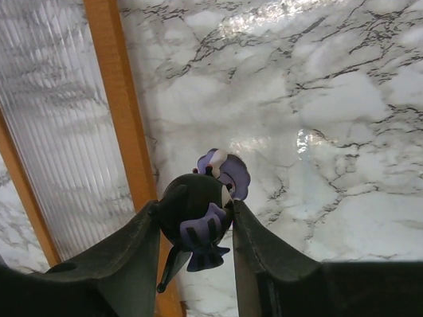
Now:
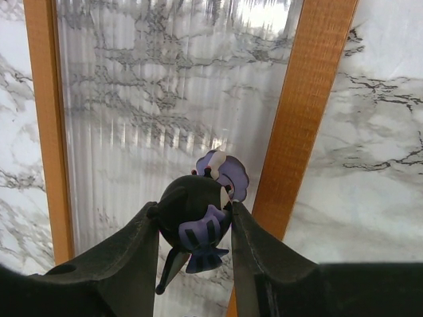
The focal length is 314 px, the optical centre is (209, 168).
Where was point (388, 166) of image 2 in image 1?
[190, 67]
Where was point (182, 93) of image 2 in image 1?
[62, 63]
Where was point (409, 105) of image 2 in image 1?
[180, 16]
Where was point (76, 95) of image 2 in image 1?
[7, 91]
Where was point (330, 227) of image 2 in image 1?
[182, 131]
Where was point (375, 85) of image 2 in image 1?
[157, 10]
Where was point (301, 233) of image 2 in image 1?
[168, 144]
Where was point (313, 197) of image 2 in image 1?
[162, 111]
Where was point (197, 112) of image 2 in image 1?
[75, 74]
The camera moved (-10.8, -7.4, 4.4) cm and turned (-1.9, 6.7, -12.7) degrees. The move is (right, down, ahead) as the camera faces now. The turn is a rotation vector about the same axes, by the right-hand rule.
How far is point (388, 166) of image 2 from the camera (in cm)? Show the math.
In image 1: (190, 67)
Lens distortion: small
Corrected for the turn = (190, 67) rotated by (1.9, -6.7, 12.7) degrees = (177, 49)
Parallax in x = 177 − 388 = -211 px
Pixels from centre = 177 − 209 = -32 px
Depth = (focal length × move right − pixels from centre × move ahead) ÷ parallax = (314 × (-10.8) − (-32) × 4.4) ÷ (-211) = (-3391.2 − (-140.8)) ÷ (-211) = -3250.4 ÷ (-211) = 15.4 cm
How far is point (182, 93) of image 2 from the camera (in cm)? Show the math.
In image 1: (62, 63)
Lens distortion: small
Corrected for the turn = (62, 63) rotated by (1.9, -6.7, 12.7) degrees = (43, 8)
Parallax in x = 43 − 182 = -139 px
Pixels from centre = 43 − 209 = -166 px
Depth = (focal length × move right − pixels from centre × move ahead) ÷ parallax = (314 × (-10.8) − (-166) × 4.4) ÷ (-139) = (-3391.2 − (-730.4)) ÷ (-139) = -2660.8 ÷ (-139) = 19.1 cm
